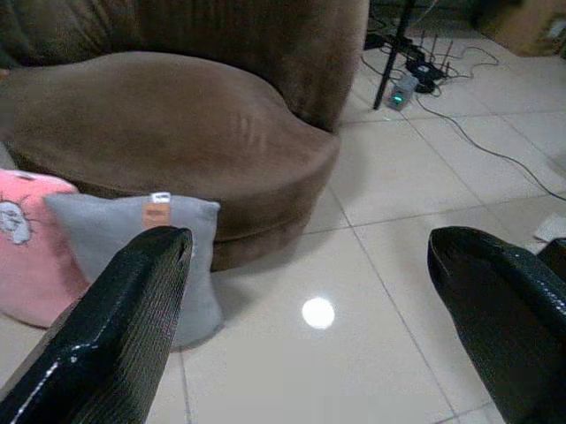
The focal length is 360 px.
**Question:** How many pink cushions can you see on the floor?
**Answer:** One pink cushion

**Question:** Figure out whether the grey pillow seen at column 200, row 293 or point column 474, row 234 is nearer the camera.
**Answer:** point column 474, row 234

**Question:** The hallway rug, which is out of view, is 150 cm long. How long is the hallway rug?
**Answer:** The hallway rug is 150 cm long.

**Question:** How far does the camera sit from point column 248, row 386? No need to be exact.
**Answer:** around 30 in

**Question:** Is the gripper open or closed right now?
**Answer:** The gripper is open.

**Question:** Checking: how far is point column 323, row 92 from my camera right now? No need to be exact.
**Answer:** around 31 in

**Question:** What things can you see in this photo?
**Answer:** I can see a brown sofa, a pink cushion, a grey cushion, a tiled floor, some cables and electronics, a cardboard box and the dark gripper fingers.

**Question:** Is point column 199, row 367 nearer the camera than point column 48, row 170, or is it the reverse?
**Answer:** point column 48, row 170

